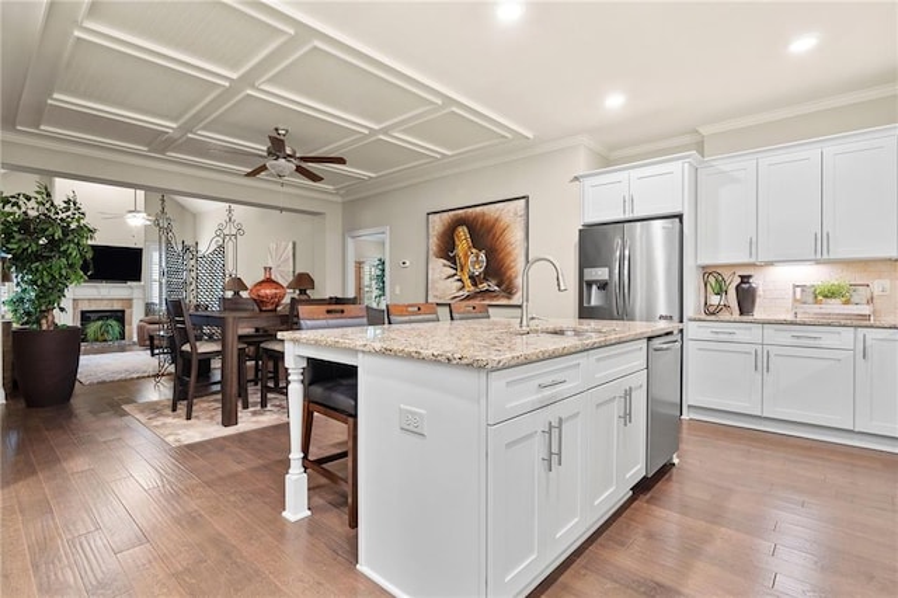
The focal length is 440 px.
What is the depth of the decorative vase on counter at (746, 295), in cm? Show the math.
Endpoints: (746, 274), (746, 316)
Physical size ~ 36.1 cm
Size in pixels = 316 - 274 = 42 px
Depth = focal length * physical size / size in pixels = 440 * 36.1 / 42 = 378.2 cm
